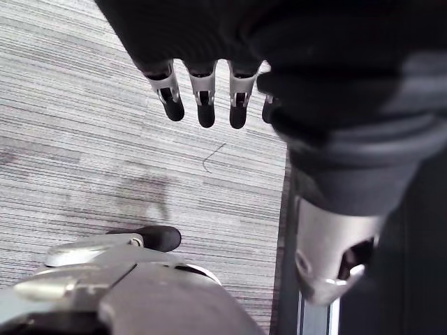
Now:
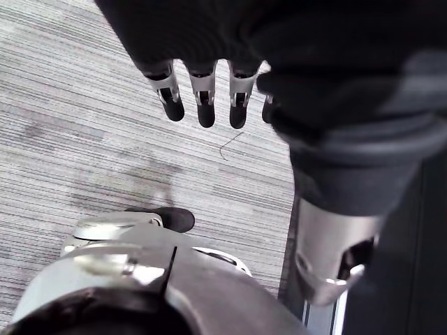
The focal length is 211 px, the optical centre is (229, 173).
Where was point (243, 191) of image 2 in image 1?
[229, 203]
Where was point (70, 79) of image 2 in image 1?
[43, 101]
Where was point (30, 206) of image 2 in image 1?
[5, 236]
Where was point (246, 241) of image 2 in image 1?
[236, 253]
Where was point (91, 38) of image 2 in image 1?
[64, 59]
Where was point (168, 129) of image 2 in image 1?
[149, 145]
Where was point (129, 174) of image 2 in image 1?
[109, 194]
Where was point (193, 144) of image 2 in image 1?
[175, 158]
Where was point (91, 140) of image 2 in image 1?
[68, 162]
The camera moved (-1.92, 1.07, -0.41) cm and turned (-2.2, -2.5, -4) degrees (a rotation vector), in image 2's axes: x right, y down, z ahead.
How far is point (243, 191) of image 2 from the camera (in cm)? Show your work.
Same point in image 1: (229, 203)
Lens distortion: small
With the camera's turn undone = (229, 203) rotated by (2.2, 2.5, 4) degrees = (236, 195)
Parallax in x = 236 - 243 = -7 px, too small to triangulate
Depth ≈ 61.7 cm
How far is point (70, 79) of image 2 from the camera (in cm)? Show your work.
Same point in image 1: (43, 101)
Lens distortion: small
With the camera's turn undone = (43, 101) rotated by (2.2, 2.5, 4) degrees = (62, 82)
Parallax in x = 62 - 70 = -8 px, too small to triangulate
Depth ≈ 53.2 cm
